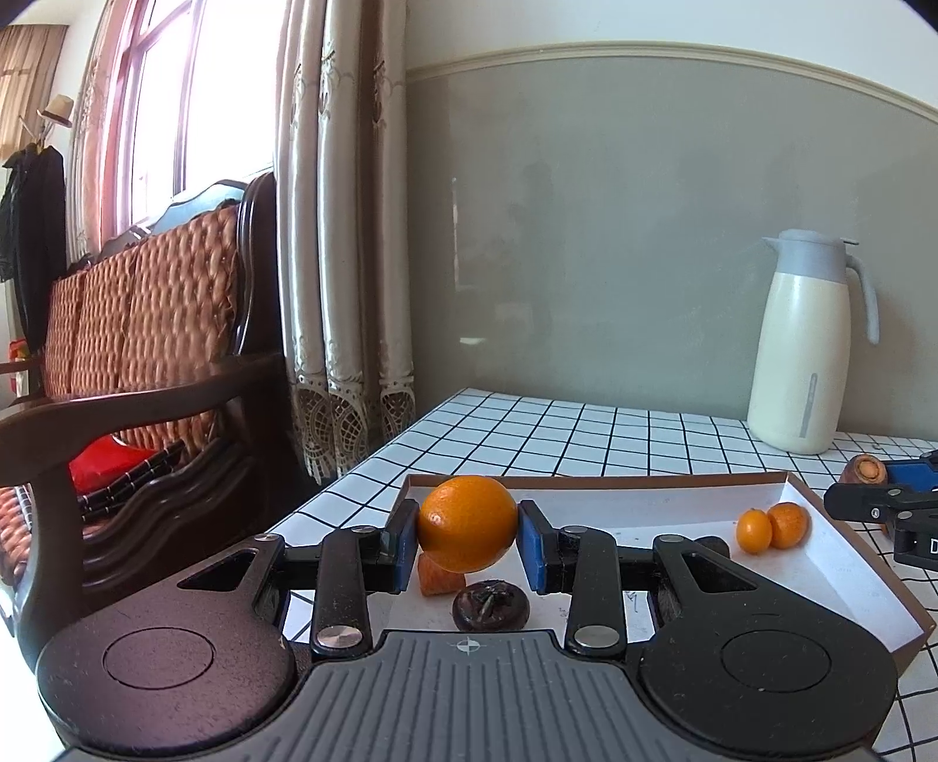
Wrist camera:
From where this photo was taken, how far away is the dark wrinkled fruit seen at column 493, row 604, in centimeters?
22.6 centimeters.
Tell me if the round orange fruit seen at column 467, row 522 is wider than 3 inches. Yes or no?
No.
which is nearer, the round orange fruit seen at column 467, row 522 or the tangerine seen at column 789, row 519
It's the round orange fruit.
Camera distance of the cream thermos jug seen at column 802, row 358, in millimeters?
Close to 409 millimeters.
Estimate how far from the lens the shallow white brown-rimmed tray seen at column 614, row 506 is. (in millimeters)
Estimated at 328 millimeters.
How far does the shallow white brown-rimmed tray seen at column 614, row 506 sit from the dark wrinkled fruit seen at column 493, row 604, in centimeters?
14.7 centimeters
